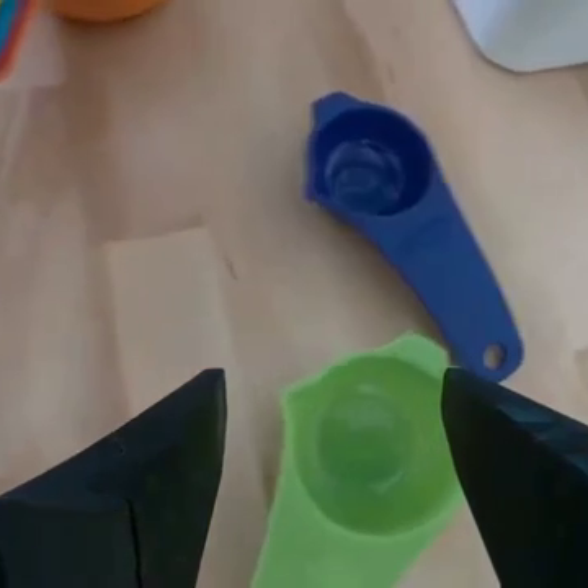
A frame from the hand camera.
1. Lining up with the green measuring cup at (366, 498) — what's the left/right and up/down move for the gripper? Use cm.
Right 1.5 centimeters and down 7.6 centimeters.
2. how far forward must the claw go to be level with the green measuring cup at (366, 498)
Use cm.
5.3 centimeters.
